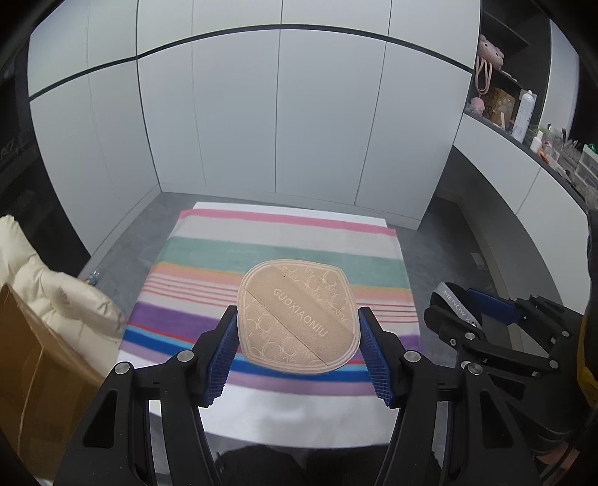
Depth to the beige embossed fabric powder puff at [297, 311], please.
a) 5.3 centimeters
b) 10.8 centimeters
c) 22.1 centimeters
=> b
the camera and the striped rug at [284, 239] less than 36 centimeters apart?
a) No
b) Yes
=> a
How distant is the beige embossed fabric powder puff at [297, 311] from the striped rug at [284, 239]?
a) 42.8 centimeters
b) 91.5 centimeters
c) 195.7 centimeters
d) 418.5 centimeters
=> a
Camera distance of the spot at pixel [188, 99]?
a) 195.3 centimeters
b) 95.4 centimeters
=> b
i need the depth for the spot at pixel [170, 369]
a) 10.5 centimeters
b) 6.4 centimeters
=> b
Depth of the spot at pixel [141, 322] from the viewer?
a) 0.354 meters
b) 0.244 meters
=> a
